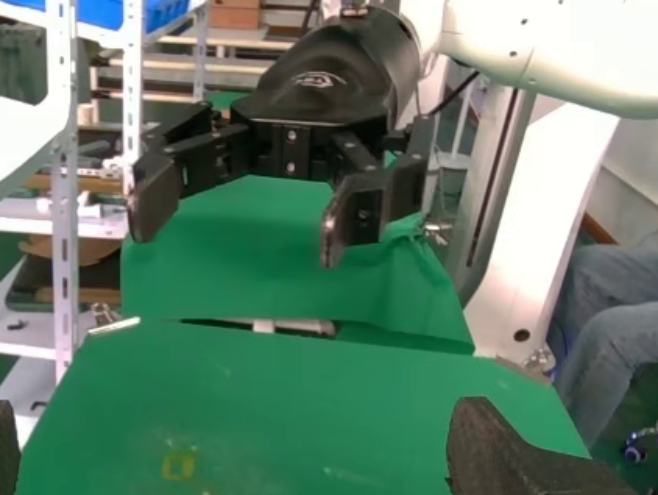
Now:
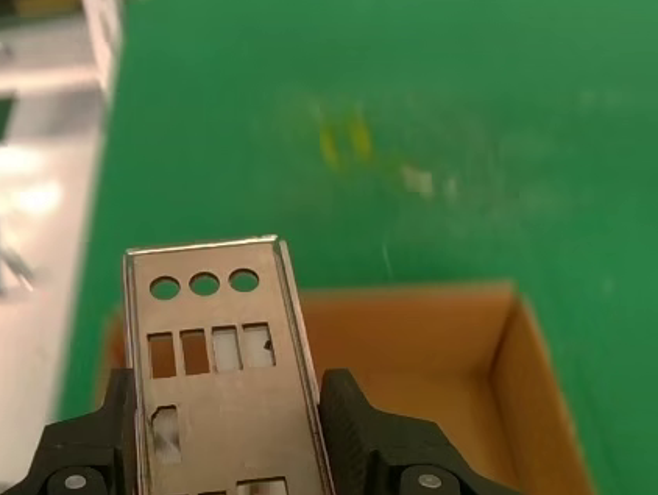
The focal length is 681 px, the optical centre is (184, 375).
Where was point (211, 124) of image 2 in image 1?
[101, 435]
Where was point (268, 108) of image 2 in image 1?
[140, 433]
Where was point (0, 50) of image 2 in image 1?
[17, 325]
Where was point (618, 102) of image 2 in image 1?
[350, 476]
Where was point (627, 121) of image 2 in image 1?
[350, 489]
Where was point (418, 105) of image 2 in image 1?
[231, 452]
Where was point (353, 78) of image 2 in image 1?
[199, 426]
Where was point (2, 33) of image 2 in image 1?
[22, 312]
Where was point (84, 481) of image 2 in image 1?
on the gripper
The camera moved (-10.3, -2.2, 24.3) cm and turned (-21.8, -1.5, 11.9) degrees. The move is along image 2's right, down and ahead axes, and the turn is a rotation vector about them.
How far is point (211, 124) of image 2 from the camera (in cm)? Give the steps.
Match in image 1: (101, 435)
Lens distortion: small
Corrected for the turn = (101, 435) rotated by (21.8, 1.5, -11.9) degrees = (103, 187)
Disparity in x = 103 - 211 = -108 px
Pixels from centre = 103 - 184 = -81 px
Depth = (focal length × move right - pixels from centre × move ahead) / disparity = (681 × (-10.3) - (-81) × 24.3) / (-108) = (-7014.3 - (-1968.3)) / (-108) = -5046 / (-108) = 46.7 cm
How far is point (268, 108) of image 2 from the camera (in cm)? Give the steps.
Match in image 1: (140, 433)
Lens distortion: small
Corrected for the turn = (140, 433) rotated by (21.8, 1.5, -11.9) degrees = (142, 176)
Disparity in x = 142 - 268 = -126 px
Pixels from centre = 142 - 184 = -42 px
Depth = (focal length × move right - pixels from centre × move ahead) / disparity = (681 × (-10.3) - (-42) × 24.3) / (-126) = (-7014.3 - (-1020.6)) / (-126) = -5993.7 / (-126) = 47.6 cm
